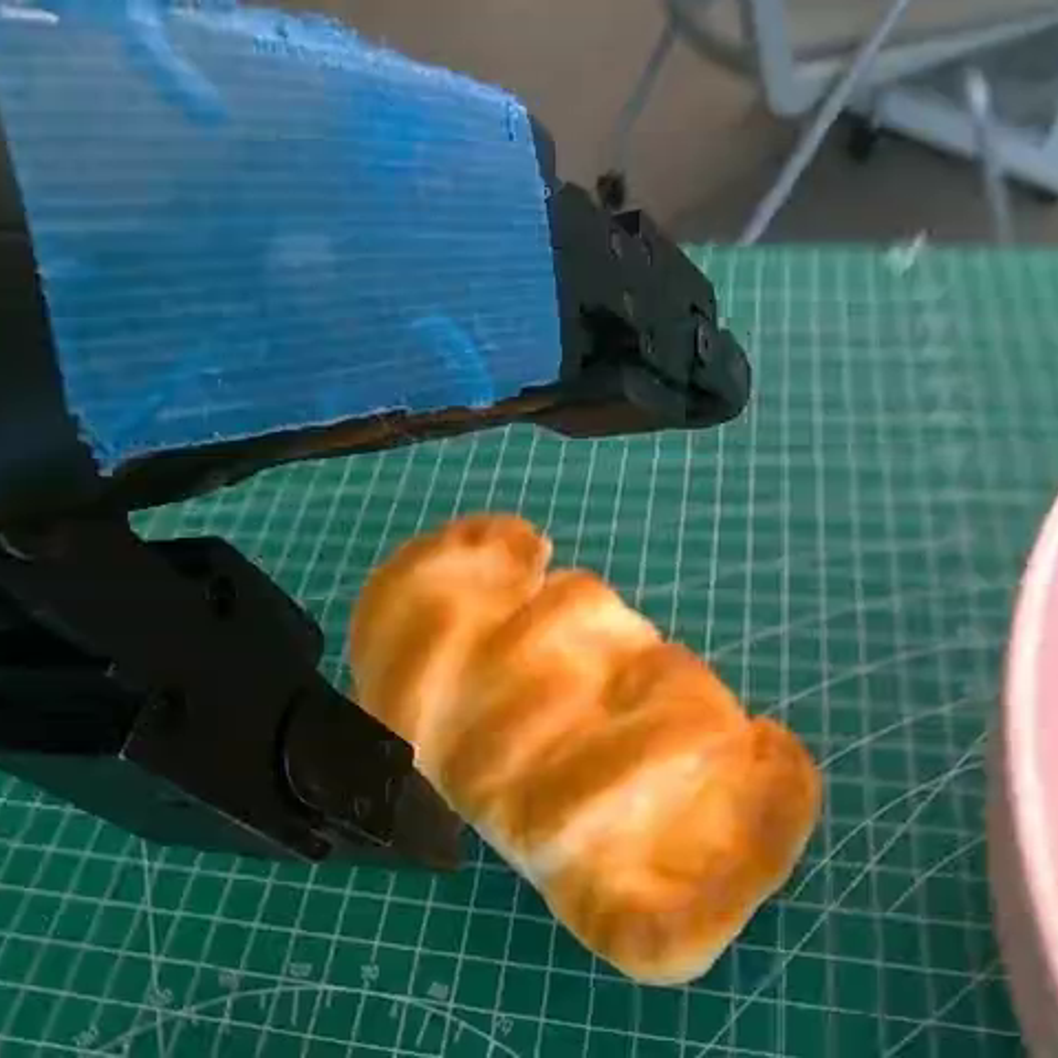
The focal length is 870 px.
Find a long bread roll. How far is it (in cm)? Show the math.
Position in the image: (583, 761)
Endpoints: (371, 575), (764, 902)
Size in pixels = sqrt((764 - 371)^2 + (902 - 575)^2) = 511 px
Actual size: about 10.7 cm
Depth = focal length * actual size / size in pixels = 870 * 10.7 / 511 = 18.2 cm
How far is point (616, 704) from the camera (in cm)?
17.4
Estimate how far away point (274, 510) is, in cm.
27.1
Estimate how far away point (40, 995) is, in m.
0.189
